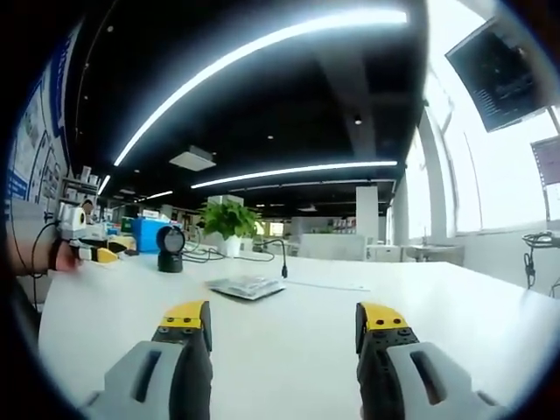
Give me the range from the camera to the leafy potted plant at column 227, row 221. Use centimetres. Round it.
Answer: I'd say 94 centimeters.
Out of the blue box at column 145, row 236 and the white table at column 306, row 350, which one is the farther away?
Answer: I think the blue box.
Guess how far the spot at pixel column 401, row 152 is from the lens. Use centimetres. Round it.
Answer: It's 322 centimeters away.
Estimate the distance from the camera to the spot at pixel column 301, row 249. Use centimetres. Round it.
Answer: The depth is 123 centimeters.
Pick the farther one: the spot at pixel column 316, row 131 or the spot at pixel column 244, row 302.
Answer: The farther one is the spot at pixel column 316, row 131.
